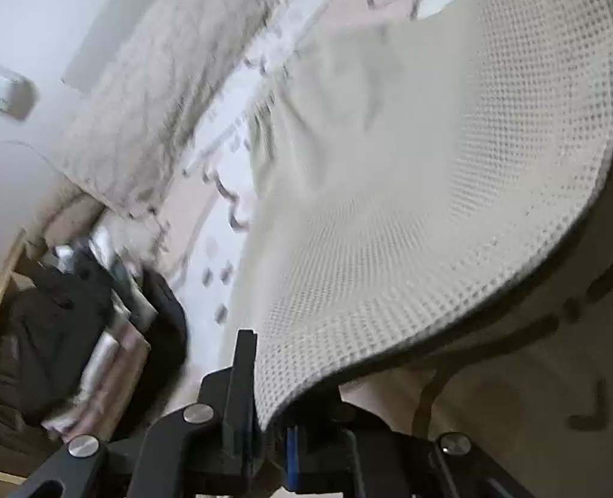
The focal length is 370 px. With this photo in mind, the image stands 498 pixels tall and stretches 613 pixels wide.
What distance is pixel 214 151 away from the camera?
700 millimetres

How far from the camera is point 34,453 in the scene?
1.395ft

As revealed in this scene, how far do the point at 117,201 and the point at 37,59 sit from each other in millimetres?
678

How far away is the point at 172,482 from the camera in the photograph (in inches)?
2.15

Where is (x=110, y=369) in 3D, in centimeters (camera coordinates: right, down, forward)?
(-24.1, 15.3, 39.7)

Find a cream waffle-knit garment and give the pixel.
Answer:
[449,172]

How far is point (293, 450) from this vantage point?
72 millimetres

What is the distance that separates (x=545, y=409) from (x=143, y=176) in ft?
2.911

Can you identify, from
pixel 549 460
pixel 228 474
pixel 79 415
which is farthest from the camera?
pixel 79 415

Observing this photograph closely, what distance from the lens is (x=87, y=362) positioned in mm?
400

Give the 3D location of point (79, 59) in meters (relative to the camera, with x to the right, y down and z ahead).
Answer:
(-0.749, -0.650, 0.957)

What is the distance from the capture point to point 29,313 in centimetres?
49.2

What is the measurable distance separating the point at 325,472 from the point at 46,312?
0.592 meters

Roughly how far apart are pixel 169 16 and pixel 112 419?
0.960 metres

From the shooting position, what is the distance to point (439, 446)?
0.221ft

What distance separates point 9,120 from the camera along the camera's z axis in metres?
0.904

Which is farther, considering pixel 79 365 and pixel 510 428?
pixel 79 365

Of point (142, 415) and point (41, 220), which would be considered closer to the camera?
point (142, 415)
